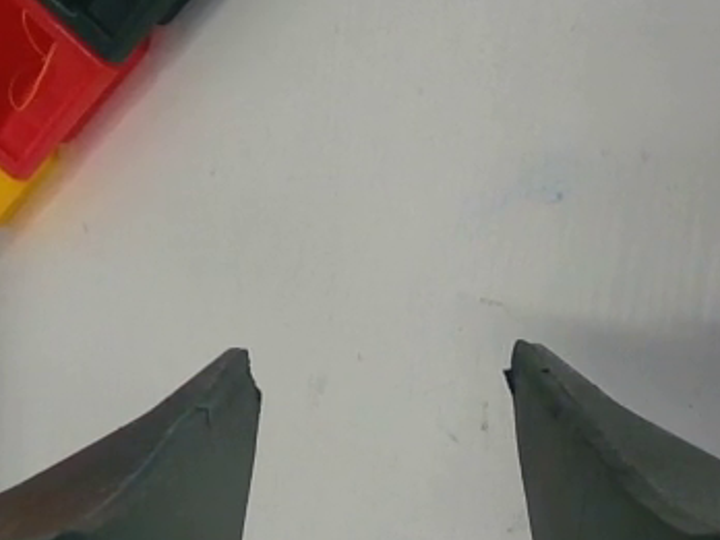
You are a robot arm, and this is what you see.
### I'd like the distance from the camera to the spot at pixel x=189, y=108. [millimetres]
386 mm

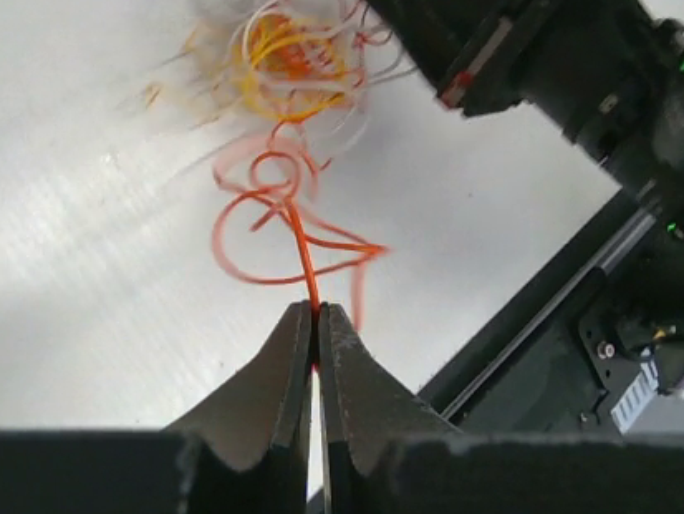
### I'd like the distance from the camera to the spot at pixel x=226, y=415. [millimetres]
83 mm

